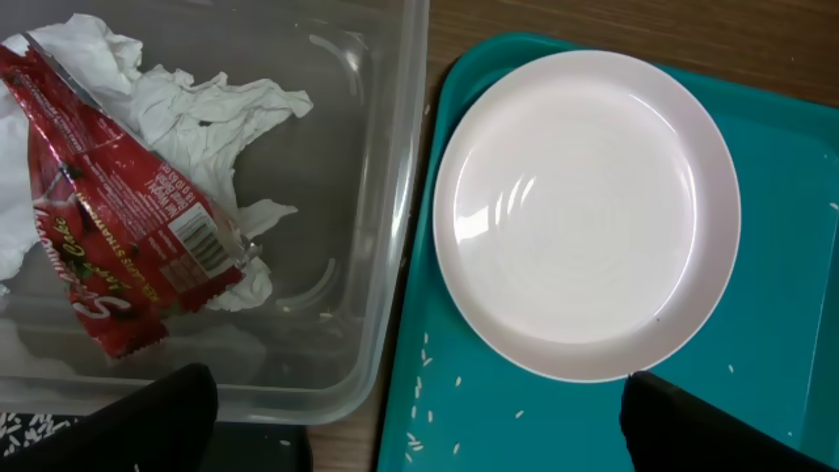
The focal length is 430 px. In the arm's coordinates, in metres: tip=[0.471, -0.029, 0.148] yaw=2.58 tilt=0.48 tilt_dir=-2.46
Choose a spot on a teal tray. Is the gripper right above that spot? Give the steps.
Teal tray: at (526, 420)
Spot straight below the gripper: (393, 336)
Offset right in the picture: about 0.093 m
Offset up in the picture: about -0.078 m
Picture right, in the arm's axes = (cos(yaw), sin(yaw)) = (cos(2.58), sin(2.58)) = (-0.846, 0.533)
Picture up, in the arm's axes = (-sin(yaw), cos(yaw)) = (-0.533, -0.846)
Move = offset right * picture right + offset up * picture up = 0.093 * (-0.846, 0.533) + (-0.078) * (-0.533, -0.846) = (-0.037, 0.116) m
Target = tip + move = (0.471, -0.029) + (-0.037, 0.116) = (0.434, 0.087) m
Distance to move = sqrt((-0.037)^2 + 0.116^2) = 0.122 m
Lined up (within 0.02 m)? 0.122 >= 0.02, so no
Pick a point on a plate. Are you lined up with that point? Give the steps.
Plate: at (585, 209)
Spot straight below the gripper: (393, 336)
Offset right in the picture: about 0.128 m
Offset up in the picture: about 0.051 m
Picture right, in the arm's axes = (cos(yaw), sin(yaw)) = (cos(2.58), sin(2.58)) = (-0.846, 0.533)
Picture up, in the arm's axes = (-sin(yaw), cos(yaw)) = (-0.533, -0.846)
Move = offset right * picture right + offset up * picture up = 0.128 * (-0.846, 0.533) + 0.051 * (-0.533, -0.846) = (-0.135, 0.025) m
Target = tip + move = (0.471, -0.029) + (-0.135, 0.025) = (0.336, -0.004) m
Distance to move = sqrt((-0.135)^2 + 0.025^2) = 0.137 m
Lined up (within 0.02 m)? 0.137 >= 0.02, so no
